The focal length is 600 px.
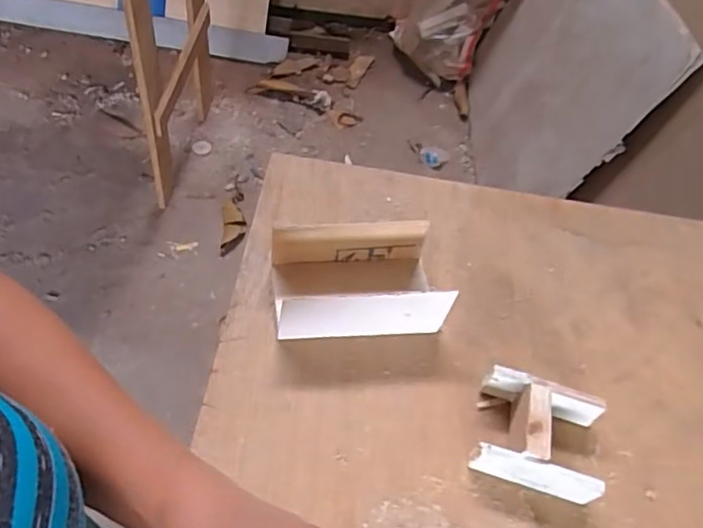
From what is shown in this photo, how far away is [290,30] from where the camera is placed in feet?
6.528

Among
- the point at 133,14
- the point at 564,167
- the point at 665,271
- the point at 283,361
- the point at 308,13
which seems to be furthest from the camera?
the point at 308,13

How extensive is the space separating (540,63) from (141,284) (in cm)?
117.7

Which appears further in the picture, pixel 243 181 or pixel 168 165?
pixel 243 181

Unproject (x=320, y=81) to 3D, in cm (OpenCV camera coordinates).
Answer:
(-10.5, -60.2, 192.8)

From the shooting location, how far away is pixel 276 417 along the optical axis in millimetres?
479

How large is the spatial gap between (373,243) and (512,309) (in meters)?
0.142

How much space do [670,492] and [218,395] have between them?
35.4 centimetres

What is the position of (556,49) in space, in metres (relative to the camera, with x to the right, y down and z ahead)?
(0.511, -0.543, 1.544)

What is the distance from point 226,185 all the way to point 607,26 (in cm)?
100.1

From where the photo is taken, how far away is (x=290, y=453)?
467 mm

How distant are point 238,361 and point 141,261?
1.030 meters

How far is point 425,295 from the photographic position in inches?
19.71

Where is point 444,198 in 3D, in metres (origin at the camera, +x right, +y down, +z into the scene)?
(0.094, -0.070, 0.632)

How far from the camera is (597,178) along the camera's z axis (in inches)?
51.18

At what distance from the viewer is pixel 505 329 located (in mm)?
558

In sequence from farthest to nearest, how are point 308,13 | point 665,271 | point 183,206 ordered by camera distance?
point 308,13, point 183,206, point 665,271

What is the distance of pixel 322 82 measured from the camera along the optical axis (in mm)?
1926

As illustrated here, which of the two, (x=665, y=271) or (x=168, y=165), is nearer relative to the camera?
(x=665, y=271)

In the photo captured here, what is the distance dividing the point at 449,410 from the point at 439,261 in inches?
5.91

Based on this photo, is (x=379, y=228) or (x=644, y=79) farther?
(x=644, y=79)

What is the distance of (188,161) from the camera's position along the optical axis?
164.2 cm

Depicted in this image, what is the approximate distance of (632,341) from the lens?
0.574m
